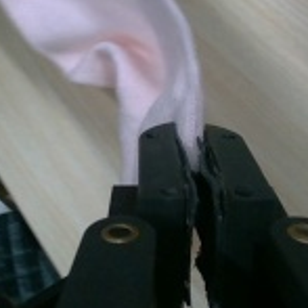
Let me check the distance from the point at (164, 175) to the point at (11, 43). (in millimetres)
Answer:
166 mm
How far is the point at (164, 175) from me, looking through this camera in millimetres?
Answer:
87 mm
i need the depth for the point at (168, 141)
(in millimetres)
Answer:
101 mm
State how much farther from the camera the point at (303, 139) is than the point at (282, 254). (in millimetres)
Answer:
104 mm
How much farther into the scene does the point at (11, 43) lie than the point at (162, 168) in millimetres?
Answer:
135 mm
